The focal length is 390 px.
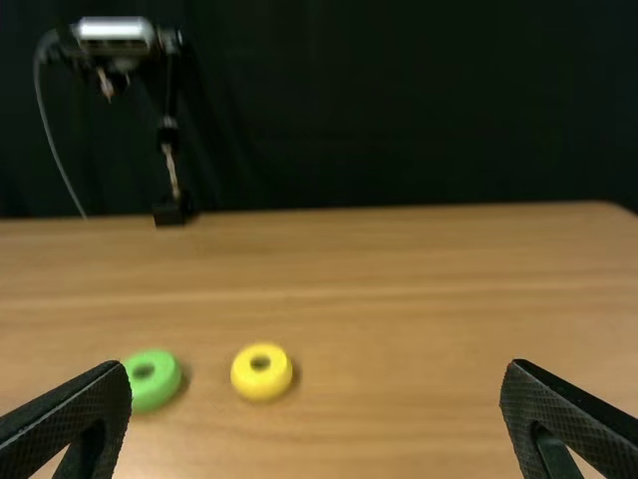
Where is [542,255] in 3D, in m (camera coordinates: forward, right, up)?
(0.482, 0.289, -0.018)

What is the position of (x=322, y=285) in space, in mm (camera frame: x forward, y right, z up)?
(443, 11, -51)

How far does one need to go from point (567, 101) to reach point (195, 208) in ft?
2.29

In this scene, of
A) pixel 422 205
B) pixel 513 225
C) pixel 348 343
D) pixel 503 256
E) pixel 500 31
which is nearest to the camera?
pixel 348 343

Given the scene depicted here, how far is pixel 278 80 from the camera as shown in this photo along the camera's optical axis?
655 millimetres

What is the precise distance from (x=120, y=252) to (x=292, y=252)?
9.48 inches

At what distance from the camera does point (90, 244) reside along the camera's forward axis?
55.6 cm

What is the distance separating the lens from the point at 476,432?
0.27m

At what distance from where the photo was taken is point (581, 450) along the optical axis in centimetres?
6.7

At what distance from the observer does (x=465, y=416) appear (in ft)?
0.93

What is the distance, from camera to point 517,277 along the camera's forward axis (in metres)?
0.44

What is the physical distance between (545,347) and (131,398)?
1.164 feet

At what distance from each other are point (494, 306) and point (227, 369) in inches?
10.65

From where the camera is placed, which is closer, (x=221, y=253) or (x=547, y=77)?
(x=221, y=253)

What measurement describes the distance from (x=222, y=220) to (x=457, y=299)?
1.231 ft

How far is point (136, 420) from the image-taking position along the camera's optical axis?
28.9cm

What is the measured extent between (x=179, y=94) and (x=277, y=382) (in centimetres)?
55.9

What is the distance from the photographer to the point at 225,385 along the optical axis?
31.7 centimetres

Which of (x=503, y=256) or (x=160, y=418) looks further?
(x=503, y=256)

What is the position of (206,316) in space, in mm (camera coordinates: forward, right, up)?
(399, -109, -78)

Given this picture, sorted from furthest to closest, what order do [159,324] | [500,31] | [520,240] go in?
[500,31], [520,240], [159,324]

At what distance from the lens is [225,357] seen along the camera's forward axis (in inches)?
13.60

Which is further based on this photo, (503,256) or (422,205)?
(422,205)
